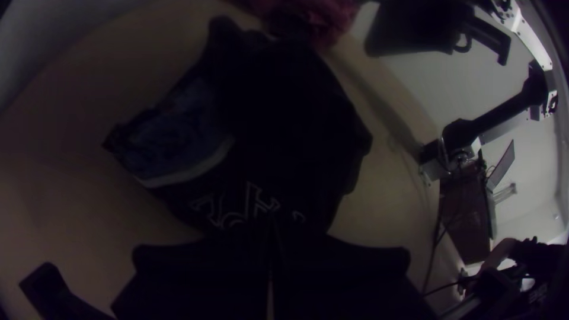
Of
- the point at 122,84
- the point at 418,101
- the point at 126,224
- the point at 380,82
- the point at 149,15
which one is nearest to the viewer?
the point at 126,224

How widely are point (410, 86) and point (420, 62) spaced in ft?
0.307

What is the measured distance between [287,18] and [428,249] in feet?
1.712

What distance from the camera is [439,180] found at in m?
0.386

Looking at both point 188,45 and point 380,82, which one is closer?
point 188,45

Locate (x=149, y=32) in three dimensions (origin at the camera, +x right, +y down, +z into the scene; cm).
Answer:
(-19.5, -21.2, 23.6)

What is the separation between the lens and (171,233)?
0.547ft

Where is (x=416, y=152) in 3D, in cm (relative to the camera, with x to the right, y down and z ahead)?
(33.0, -2.6, 37.6)

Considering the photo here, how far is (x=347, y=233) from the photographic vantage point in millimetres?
235

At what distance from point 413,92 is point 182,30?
2.169ft

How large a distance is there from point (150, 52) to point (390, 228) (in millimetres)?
444

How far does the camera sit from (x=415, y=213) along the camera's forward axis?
11.90 inches

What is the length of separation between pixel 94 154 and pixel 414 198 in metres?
0.493

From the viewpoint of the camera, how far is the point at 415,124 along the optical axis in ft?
1.409

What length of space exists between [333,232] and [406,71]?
1.882 ft

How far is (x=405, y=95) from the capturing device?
475 millimetres

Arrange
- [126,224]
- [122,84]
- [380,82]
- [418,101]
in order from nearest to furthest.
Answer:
1. [126,224]
2. [122,84]
3. [380,82]
4. [418,101]

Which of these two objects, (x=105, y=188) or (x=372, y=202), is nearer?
(x=105, y=188)

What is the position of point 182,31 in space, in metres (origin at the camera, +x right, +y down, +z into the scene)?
(-0.141, -0.214, 0.258)

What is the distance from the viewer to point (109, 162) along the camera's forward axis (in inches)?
6.41

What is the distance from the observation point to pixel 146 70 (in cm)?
21.3

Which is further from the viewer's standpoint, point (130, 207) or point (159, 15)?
point (159, 15)

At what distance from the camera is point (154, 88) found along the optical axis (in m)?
0.210
